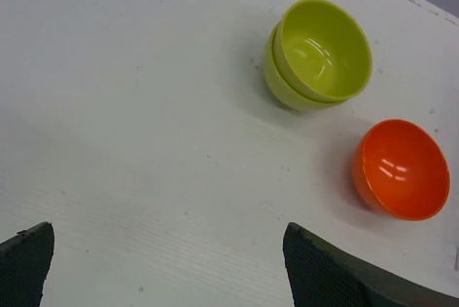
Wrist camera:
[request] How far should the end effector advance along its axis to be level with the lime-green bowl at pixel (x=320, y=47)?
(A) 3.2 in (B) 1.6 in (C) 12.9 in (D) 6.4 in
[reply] (C)
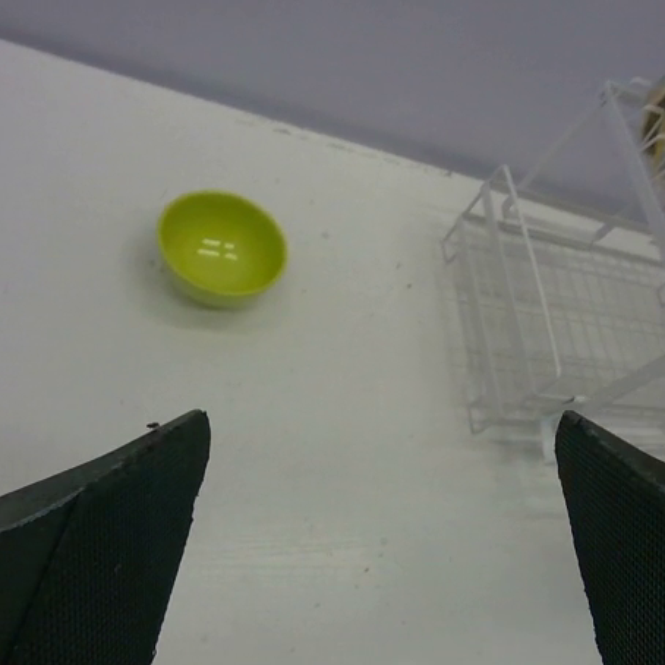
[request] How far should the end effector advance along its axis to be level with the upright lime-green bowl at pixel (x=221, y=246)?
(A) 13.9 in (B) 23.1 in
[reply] (A)
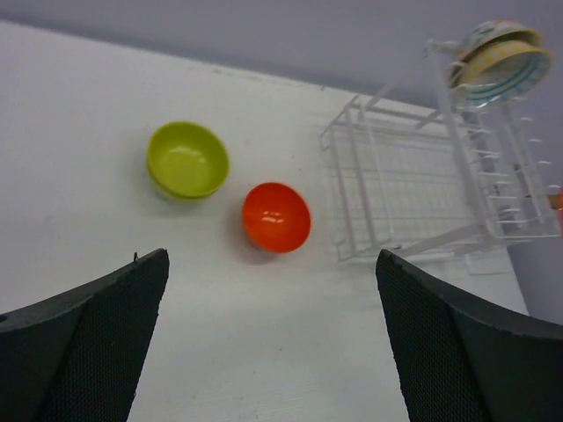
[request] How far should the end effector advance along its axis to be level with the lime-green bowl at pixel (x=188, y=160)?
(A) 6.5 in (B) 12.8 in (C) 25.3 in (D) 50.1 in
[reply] (B)
